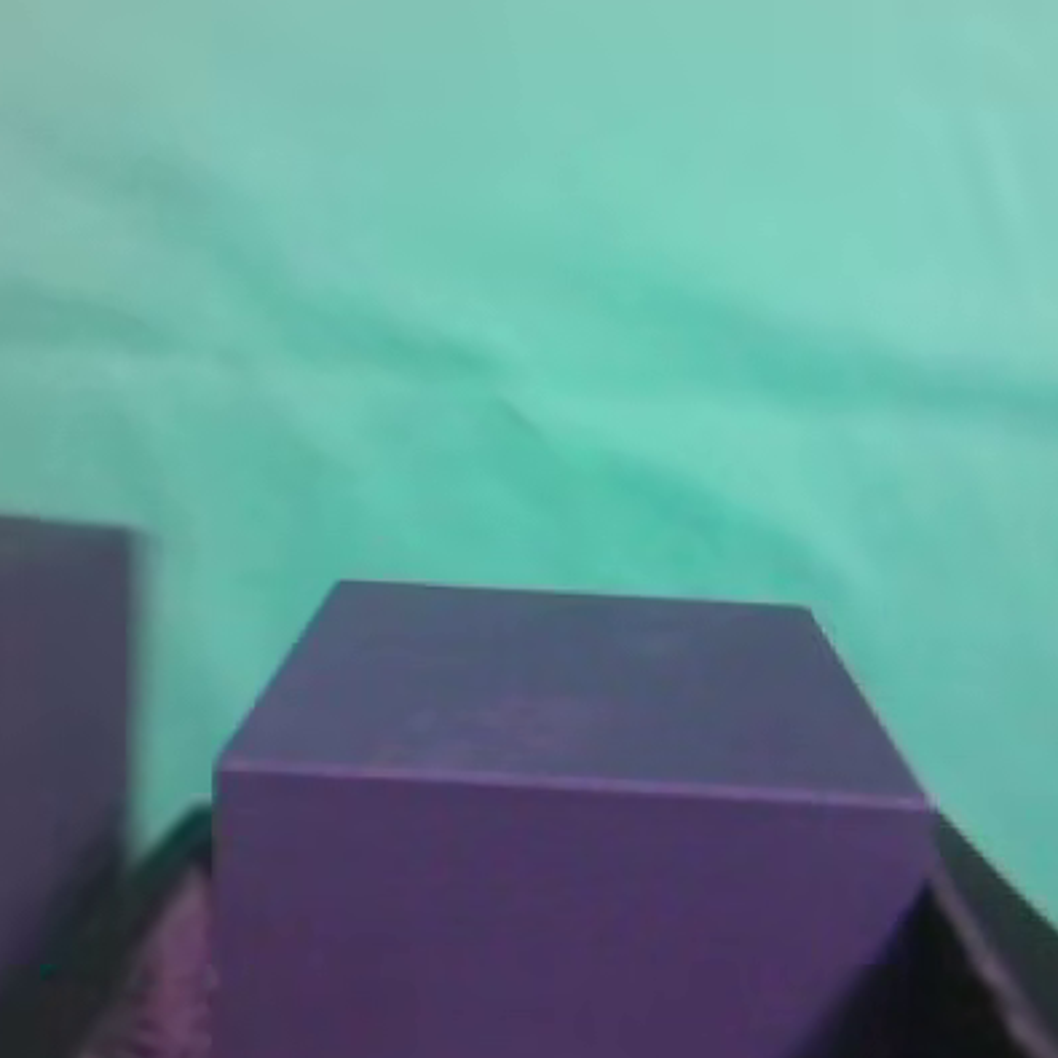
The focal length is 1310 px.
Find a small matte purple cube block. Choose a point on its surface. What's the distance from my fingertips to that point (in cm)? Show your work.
Where the fingertips would meet: pixel (547, 806), depth ≈ 12.1 cm
Small matte purple cube block: pixel (574, 861), depth ≈ 10.0 cm
Forward = object depth − fingertip depth = 10.0 − 12.1 = -2.1 cm
Right of the fingertips ≈ 0.2 cm
Down from the fingertips ≈ 0.0 cm
Total distance = √(forward² + right² + down²) = √((-2.1)² + 0.2² + 0.0²) = 2.1 cm
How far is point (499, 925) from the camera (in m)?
0.101
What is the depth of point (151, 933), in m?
0.091
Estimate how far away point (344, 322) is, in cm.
27.9
